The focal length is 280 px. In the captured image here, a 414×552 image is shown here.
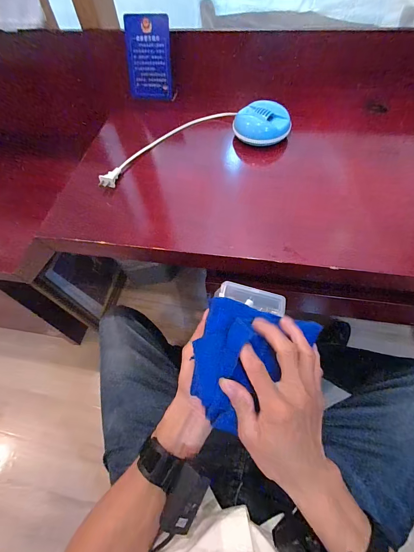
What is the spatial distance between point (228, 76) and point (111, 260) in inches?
31.48

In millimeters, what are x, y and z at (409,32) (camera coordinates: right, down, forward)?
(419, -502, 587)

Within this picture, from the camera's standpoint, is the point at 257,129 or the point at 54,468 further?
the point at 54,468

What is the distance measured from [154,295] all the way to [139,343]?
0.72m

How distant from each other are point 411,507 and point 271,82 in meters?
0.90

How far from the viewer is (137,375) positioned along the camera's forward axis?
1.817 ft

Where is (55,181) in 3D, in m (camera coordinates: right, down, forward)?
(-0.600, -0.375, 1.127)

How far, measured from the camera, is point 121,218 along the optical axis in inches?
46.44

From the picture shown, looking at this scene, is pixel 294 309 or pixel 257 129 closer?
pixel 257 129

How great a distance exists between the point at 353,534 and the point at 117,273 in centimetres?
112.9

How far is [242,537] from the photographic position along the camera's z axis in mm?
311

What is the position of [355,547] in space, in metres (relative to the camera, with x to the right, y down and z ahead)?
(0.137, 0.250, 0.261)

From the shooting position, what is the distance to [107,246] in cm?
117.0

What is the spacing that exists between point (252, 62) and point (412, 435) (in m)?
0.86

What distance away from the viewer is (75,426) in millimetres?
1191

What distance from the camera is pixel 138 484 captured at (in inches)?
13.12

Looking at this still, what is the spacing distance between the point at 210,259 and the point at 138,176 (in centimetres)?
46.0

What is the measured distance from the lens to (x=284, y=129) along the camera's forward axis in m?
0.55

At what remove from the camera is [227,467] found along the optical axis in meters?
0.38

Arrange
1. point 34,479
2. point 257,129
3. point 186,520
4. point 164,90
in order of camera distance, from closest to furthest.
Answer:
point 186,520 → point 257,129 → point 164,90 → point 34,479

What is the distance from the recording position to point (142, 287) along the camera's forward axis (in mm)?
1294

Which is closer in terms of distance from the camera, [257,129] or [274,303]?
[274,303]

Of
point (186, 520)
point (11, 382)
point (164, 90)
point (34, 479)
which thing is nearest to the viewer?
point (186, 520)
